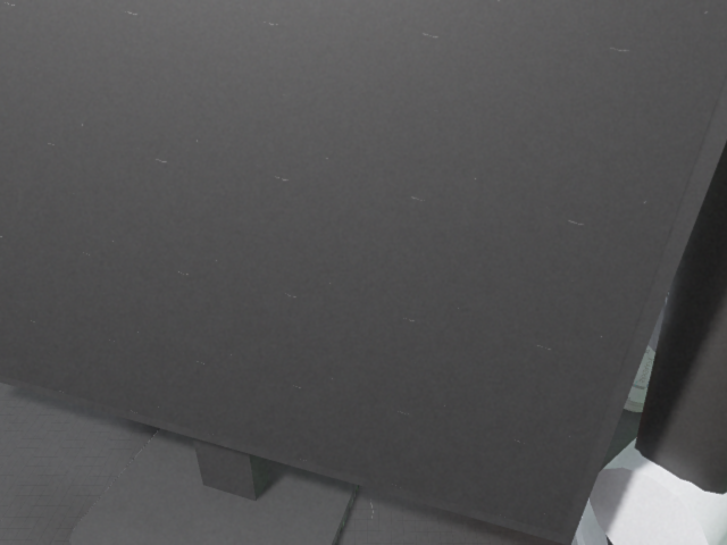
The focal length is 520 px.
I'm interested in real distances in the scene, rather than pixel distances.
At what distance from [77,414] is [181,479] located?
16.6 centimetres

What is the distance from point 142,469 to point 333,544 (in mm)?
202

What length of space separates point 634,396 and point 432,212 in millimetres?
447

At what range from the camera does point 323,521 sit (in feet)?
1.52

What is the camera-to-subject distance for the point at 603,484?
14.83 inches

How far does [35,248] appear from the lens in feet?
1.26

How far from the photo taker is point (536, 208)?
25.0cm

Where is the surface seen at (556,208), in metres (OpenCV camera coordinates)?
(0.093, -0.031, 0.247)

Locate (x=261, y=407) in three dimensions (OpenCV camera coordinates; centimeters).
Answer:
(-7.6, 10.1, 39.3)

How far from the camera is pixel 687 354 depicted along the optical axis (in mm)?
309

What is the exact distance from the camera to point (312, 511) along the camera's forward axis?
0.47m

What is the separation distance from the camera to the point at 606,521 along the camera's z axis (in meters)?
0.39

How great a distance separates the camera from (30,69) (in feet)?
1.01

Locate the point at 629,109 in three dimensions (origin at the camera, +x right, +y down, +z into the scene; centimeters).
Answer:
(11.3, -6.9, 21.6)

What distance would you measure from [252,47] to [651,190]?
19.9cm

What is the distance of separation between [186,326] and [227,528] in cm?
20.3

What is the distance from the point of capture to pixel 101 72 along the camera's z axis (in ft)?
0.96
